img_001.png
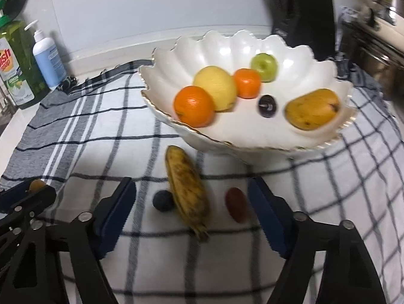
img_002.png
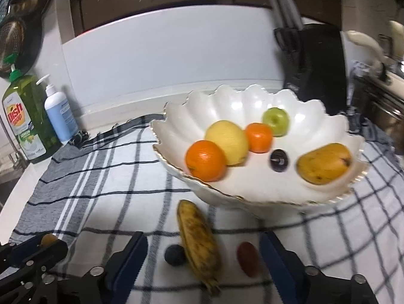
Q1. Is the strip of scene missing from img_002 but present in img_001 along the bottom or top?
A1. bottom

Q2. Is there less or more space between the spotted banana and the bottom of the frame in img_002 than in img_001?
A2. less

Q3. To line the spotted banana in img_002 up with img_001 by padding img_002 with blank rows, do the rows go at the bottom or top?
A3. bottom

